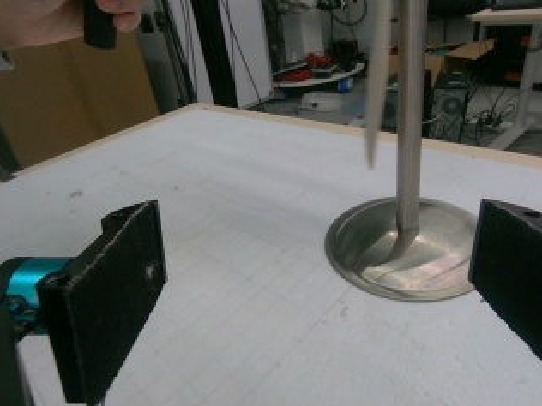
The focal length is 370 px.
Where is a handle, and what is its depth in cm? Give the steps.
Pixel: (100, 29)
Edges: (84, 24), (112, 24)
Span in pixels = 112 − 84 = 28 px
Actual span ≈ 1.9 cm
Depth = focal length × actual span / span in pixels = 370 × 1.9 / 28 = 25.1 cm
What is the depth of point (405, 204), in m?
0.313
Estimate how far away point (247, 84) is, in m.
2.563
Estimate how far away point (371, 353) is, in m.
0.249
